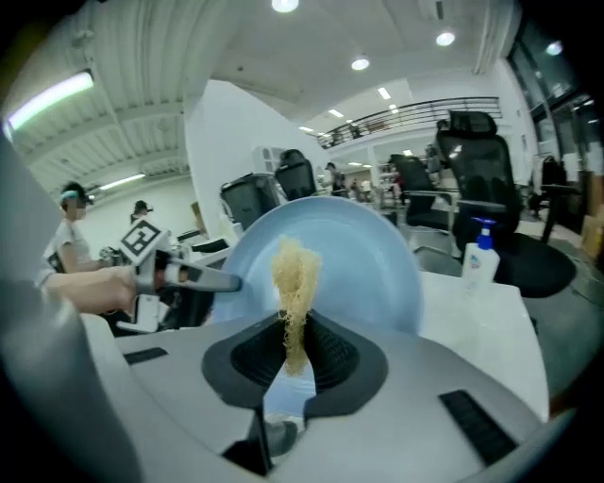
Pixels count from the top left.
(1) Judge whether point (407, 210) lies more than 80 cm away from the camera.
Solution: yes
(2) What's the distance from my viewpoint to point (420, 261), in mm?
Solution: roughly 1056 mm
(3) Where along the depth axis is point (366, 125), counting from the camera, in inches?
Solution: roughly 163.7 in
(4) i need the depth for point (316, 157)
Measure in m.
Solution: roughly 3.803 m
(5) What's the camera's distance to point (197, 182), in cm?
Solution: roughly 154.0 cm
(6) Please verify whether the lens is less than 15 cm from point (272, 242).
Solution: no
